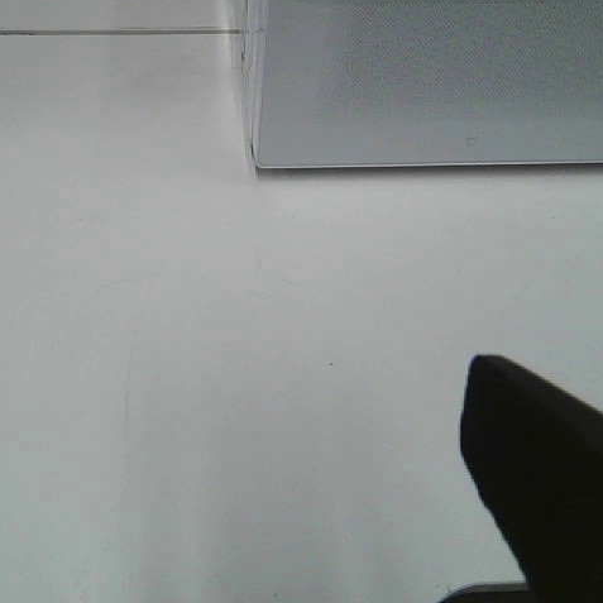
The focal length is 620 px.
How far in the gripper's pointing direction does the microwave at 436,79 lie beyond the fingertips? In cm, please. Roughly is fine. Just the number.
38
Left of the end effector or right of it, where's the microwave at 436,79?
right
